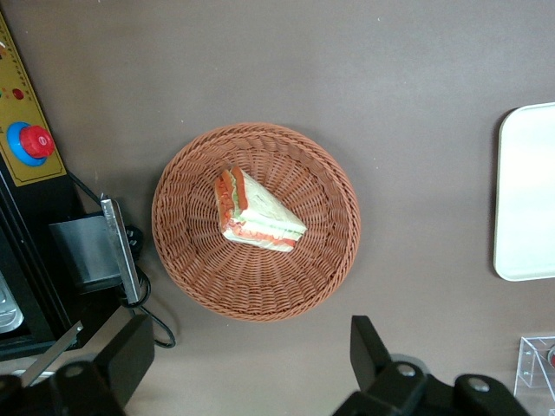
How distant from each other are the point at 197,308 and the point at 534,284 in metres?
0.55

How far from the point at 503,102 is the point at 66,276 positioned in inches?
25.50

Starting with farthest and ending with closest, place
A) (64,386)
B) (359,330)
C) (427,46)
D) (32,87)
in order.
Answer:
(32,87)
(427,46)
(359,330)
(64,386)

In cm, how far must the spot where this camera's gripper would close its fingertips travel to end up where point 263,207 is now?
26.0

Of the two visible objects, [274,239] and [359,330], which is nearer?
[359,330]

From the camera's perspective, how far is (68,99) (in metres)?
0.48

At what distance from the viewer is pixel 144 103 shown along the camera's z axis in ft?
1.58

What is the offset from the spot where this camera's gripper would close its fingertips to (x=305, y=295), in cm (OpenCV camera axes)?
(5.1, 7.4, 34.5)

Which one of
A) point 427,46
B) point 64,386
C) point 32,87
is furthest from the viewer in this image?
point 32,87

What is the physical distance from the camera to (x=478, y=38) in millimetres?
442

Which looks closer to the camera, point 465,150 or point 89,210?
point 465,150

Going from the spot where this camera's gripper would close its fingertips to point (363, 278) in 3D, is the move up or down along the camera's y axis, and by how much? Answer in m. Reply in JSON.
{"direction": "down", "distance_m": 0.055}

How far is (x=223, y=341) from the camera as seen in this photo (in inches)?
23.16

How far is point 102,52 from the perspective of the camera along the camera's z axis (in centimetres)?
46.4

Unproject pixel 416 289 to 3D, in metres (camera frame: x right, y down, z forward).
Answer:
(0.223, 0.126, 0.547)

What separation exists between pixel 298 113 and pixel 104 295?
0.41 m

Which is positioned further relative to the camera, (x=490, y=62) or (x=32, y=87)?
(x=32, y=87)

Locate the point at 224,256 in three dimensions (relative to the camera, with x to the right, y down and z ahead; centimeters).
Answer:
(-8.7, 6.8, 52.7)

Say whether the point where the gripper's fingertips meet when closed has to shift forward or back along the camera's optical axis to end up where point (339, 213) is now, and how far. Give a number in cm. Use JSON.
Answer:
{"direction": "forward", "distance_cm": 31.1}

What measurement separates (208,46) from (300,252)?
32.4cm

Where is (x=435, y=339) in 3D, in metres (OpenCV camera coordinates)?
(0.266, 0.217, 0.572)

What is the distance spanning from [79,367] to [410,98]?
0.48 meters

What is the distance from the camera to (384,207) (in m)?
0.51

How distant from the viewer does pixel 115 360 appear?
0.375ft

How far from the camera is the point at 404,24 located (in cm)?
44.1

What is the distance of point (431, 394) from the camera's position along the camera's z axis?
0.326 feet

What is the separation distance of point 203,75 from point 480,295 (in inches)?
21.60
